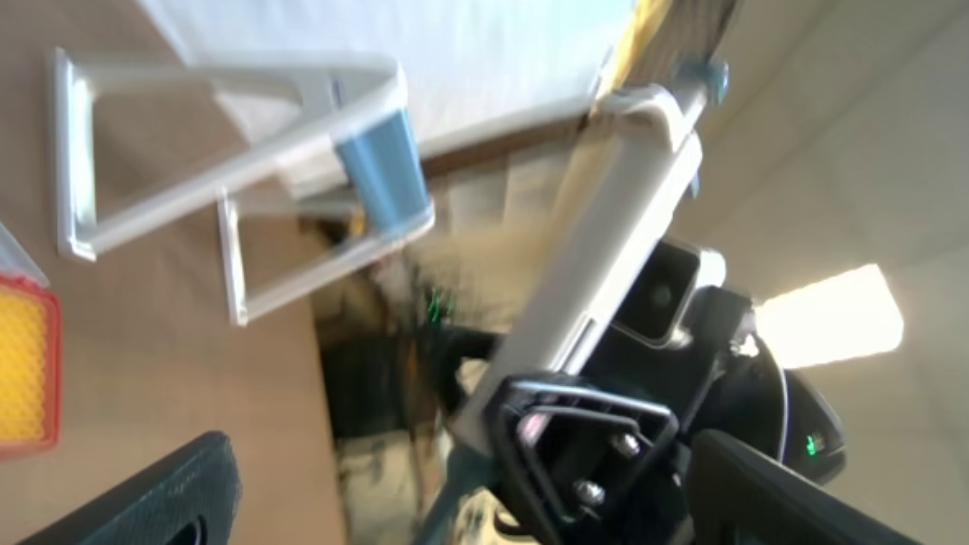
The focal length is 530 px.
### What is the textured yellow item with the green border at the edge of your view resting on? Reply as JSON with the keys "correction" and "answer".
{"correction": "The border of the yellow item is red, not green.", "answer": "a brown surface"}

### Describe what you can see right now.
A tilted, blurry indoor view shows a white and black robot arm beside a brown surface, with a white-framed object that has a blue part, a yellow item with a red border at the edge, and a bright ceiling light.

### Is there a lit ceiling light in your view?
Yes, there is.

### For this frame, decide whether the end effector is aligned with the point seen at [616, 239] to within 3 centimetres. Reply YES or NO.
NO

